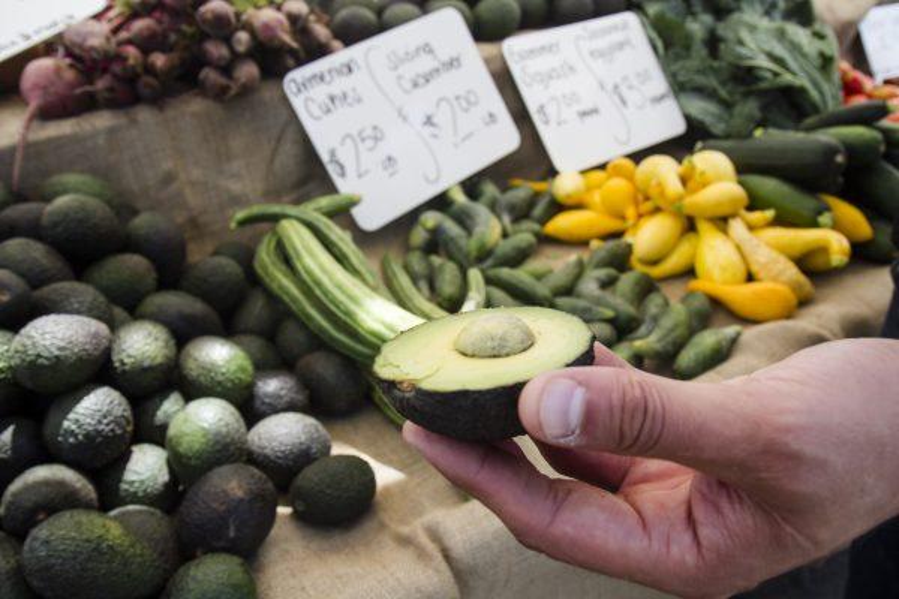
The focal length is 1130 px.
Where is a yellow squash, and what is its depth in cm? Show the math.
Pixel: (751, 298)
Edge pixels: (688, 288), (796, 307)
Span in pixels = √((796 − 688)² + (307 − 288)²) = 110 px
Actual span ≈ 12.9 cm
Distance = focal length × actual span / span in pixels = 1130 × 12.9 / 110 = 132.5 cm
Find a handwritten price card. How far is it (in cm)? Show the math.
Pixel: (403, 114)
Edge pixels: (310, 138), (496, 90)
Span in pixels = √((496 − 310)² + (138 − 90)²) = 192 px
Actual span ≈ 24.4 cm
Distance = focal length × actual span / span in pixels = 1130 × 24.4 / 192 = 143.6 cm
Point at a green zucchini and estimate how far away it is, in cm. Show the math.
Pixel: (787, 157)
Edge pixels: (700, 144), (845, 166)
Span in pixels = √((845 − 700)² + (166 − 144)²) = 147 px
Actual span ≈ 19.0 cm
Distance = focal length × actual span / span in pixels = 1130 × 19.0 / 147 = 146.1 cm
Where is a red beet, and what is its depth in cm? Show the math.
Pixel: (48, 98)
Edge pixels: (12, 189), (66, 62)
Span in pixels = √((66 − 12)² + (189 − 62)²) = 138 px
Actual span ≈ 15.6 cm
Distance = focal length × actual span / span in pixels = 1130 × 15.6 / 138 = 127.7 cm
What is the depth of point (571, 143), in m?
1.549
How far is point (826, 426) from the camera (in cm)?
87.0
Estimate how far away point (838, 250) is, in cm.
138.6
